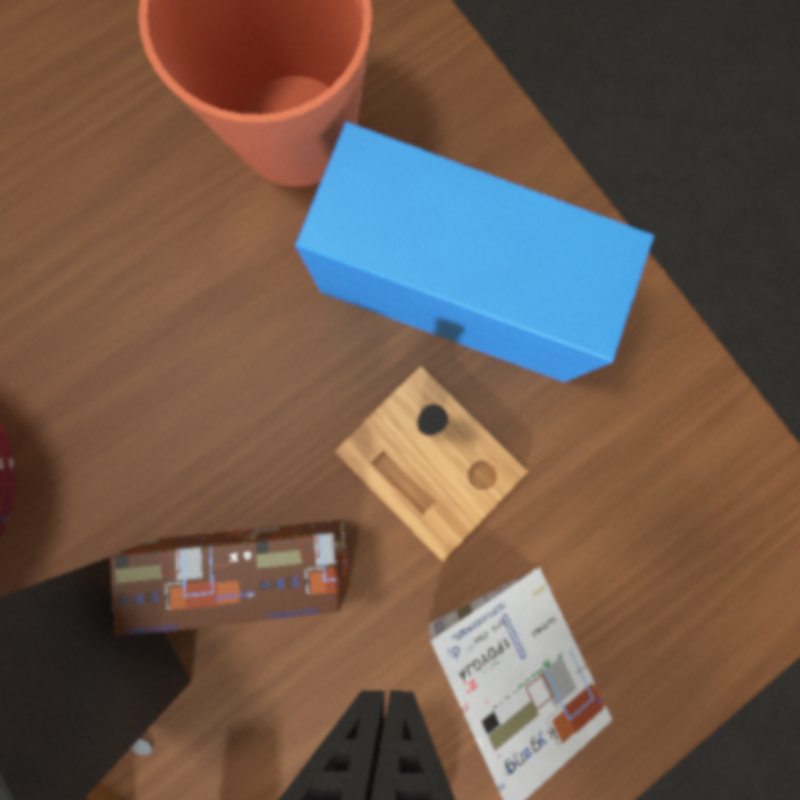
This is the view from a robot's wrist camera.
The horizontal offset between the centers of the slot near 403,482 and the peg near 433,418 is 3.1 cm.
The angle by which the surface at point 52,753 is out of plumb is 0 deg.
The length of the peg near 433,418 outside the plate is 5.4 cm.
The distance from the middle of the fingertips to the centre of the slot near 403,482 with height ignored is 2.8 cm.
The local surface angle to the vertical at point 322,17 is 8 deg.
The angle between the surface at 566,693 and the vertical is 64 deg.
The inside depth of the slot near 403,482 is 0.6 cm.
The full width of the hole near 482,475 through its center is 1.4 cm.
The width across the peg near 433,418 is 1.2 cm.
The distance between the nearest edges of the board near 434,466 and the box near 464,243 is 1.8 cm.
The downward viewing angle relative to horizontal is 86 deg.
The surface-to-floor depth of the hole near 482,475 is 0.8 cm.
